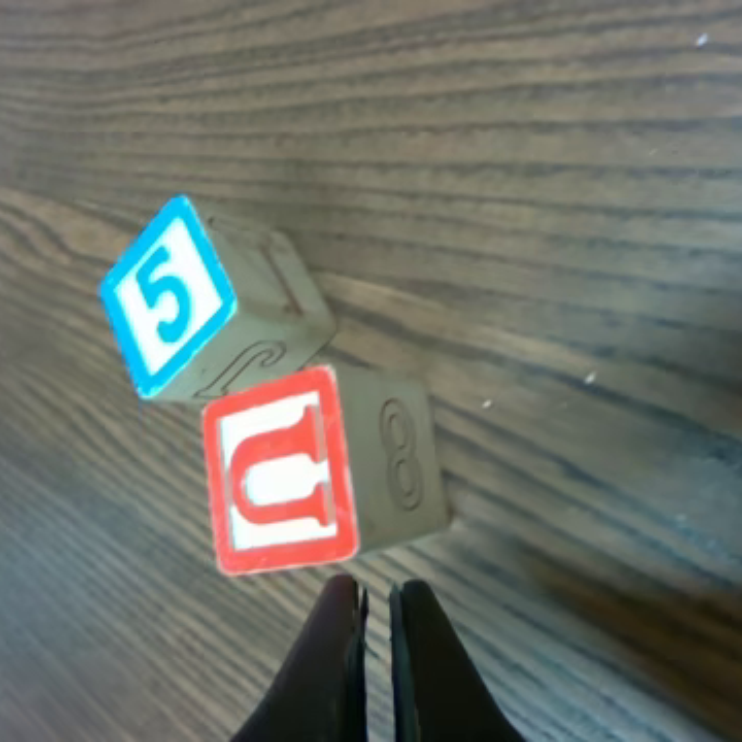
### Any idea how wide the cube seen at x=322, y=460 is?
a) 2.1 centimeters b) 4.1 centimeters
b

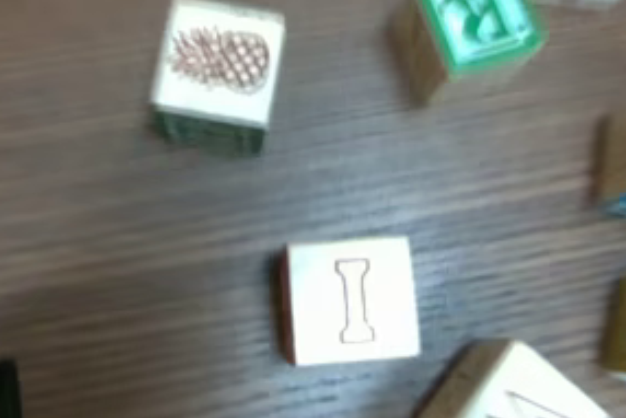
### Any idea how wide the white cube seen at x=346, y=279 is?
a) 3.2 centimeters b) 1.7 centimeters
a

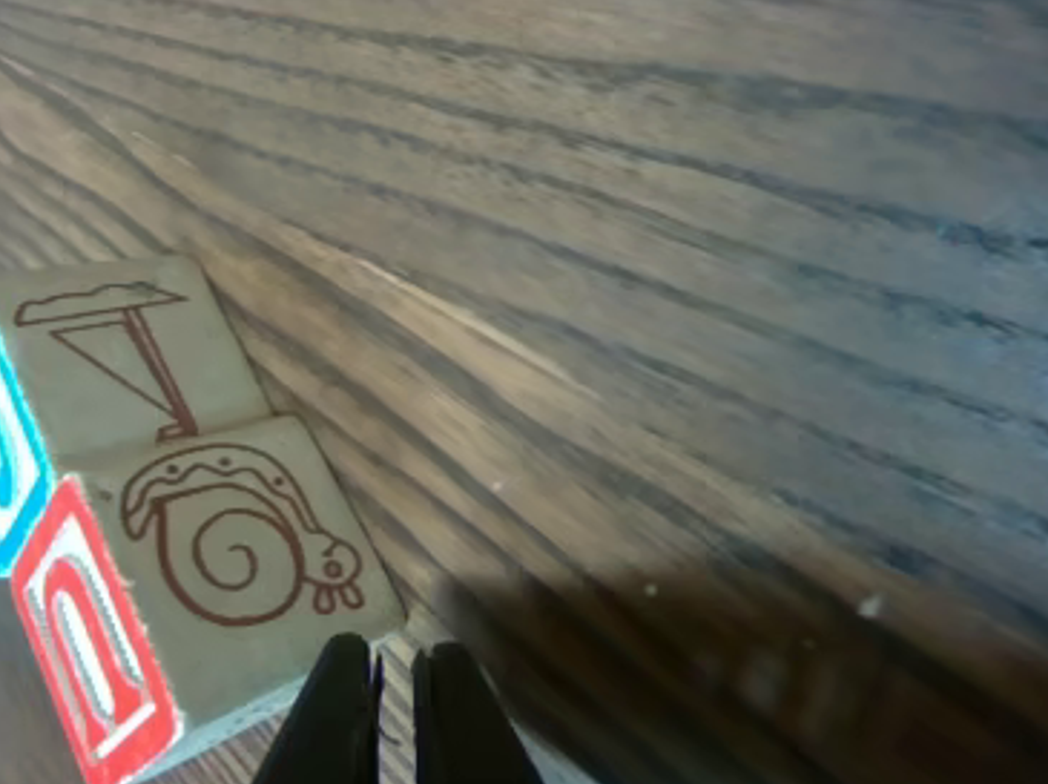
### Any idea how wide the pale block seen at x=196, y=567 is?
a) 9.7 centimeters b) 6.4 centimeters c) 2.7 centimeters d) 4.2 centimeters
d

